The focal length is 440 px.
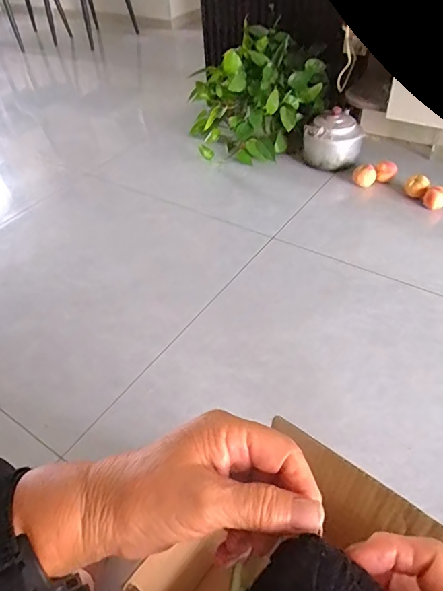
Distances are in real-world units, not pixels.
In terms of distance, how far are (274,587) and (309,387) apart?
2.331ft

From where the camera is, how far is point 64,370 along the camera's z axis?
3.225 ft

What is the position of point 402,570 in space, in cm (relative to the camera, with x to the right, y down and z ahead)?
(9.0, 13.7, 21.7)

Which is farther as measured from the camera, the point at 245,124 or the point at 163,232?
the point at 245,124

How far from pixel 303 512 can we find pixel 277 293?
90.4 centimetres

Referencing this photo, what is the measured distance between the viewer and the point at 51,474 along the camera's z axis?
9.61 inches

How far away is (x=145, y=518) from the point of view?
21.7 cm

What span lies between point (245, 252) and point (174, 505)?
1.04 meters

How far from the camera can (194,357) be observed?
98.5cm

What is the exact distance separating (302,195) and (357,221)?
0.25m

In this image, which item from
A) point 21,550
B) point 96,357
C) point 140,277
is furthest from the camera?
point 140,277

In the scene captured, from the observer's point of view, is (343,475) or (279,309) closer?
(343,475)

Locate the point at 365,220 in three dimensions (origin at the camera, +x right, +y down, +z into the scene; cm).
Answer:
(44.2, -23.1, 133.9)

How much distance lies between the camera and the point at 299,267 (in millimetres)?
1185

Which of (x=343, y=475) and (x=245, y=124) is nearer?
(x=343, y=475)

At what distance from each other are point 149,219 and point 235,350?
66.4 centimetres

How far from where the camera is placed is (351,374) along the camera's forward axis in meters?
0.91

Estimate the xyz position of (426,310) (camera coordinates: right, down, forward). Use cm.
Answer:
(48.5, 3.6, 102.9)

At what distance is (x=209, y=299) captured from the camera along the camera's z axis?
1103mm

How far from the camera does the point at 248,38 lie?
1.61 m

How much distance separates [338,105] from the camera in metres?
1.56

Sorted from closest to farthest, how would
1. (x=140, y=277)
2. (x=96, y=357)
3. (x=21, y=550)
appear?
(x=21, y=550), (x=96, y=357), (x=140, y=277)

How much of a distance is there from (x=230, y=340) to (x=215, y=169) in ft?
2.71
